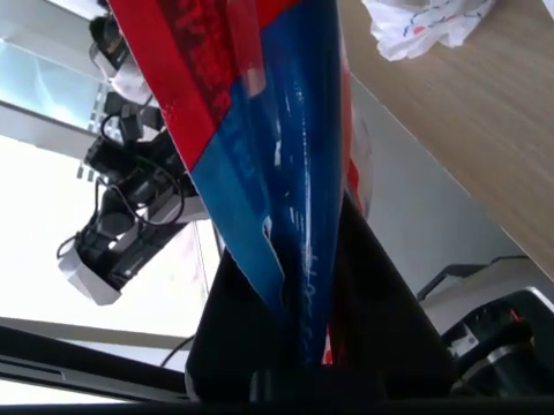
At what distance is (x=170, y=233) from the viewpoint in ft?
2.102

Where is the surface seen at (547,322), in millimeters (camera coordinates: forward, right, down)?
(755, 523, 223)

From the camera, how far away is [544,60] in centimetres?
36.3

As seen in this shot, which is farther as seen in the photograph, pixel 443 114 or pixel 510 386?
pixel 510 386

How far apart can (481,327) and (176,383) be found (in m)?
0.743

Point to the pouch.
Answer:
(270, 150)

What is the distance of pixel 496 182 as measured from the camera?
1.216 feet

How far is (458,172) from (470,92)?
91 mm

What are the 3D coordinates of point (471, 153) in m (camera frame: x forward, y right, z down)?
(0.399, 0.200, -0.056)

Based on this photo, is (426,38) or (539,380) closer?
(426,38)

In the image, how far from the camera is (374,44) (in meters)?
0.578

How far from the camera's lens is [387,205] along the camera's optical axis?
1.431m

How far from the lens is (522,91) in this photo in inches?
14.67

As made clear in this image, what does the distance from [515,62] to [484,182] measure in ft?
0.410

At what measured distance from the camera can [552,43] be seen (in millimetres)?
362

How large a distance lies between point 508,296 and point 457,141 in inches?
22.77

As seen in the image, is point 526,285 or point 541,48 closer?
point 541,48

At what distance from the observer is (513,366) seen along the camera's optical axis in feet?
2.645
